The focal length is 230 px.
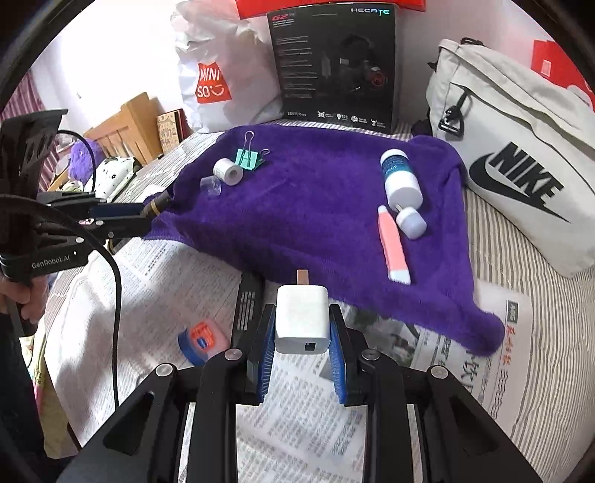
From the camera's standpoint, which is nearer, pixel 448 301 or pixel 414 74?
pixel 448 301

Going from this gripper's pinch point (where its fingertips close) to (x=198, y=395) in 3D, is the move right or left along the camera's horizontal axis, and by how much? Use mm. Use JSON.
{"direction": "left", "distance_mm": 31}

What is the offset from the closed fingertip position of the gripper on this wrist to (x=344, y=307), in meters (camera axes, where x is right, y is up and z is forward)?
(0.032, -0.006, 0.045)

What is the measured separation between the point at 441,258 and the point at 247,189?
22.8cm

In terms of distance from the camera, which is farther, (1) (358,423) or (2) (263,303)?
(2) (263,303)

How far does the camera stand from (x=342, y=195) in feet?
0.80

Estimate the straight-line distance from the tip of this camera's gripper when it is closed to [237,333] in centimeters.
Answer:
6.2

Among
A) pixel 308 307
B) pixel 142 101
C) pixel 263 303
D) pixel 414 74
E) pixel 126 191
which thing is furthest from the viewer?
pixel 142 101

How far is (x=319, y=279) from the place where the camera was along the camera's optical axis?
164 mm

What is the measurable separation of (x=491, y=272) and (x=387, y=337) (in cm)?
13.0

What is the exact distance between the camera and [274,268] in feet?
0.58

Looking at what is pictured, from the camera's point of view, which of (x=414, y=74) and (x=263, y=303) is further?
(x=414, y=74)

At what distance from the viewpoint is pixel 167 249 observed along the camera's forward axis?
23.6 centimetres

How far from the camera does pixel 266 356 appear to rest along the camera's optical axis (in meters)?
0.08

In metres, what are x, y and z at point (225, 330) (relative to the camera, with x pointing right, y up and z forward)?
(-0.062, -0.063, 0.172)

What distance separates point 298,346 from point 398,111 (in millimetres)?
451

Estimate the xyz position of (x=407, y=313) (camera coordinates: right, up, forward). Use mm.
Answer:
(75, -43, 148)

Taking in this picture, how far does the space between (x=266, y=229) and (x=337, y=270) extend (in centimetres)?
10.0

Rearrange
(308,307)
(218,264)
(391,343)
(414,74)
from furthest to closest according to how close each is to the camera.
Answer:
1. (414,74)
2. (218,264)
3. (391,343)
4. (308,307)

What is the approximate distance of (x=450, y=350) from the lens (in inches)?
5.39

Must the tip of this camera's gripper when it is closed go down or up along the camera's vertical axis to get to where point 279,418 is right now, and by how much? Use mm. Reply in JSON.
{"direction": "down", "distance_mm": 78}

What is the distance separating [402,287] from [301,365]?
0.09 meters

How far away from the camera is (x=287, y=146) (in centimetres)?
30.9

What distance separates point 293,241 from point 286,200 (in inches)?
2.37

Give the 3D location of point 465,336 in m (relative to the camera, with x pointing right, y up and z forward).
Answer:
(0.120, -0.062, 0.129)

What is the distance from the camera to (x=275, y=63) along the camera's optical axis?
1.036 ft

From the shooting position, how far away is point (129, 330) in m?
0.17
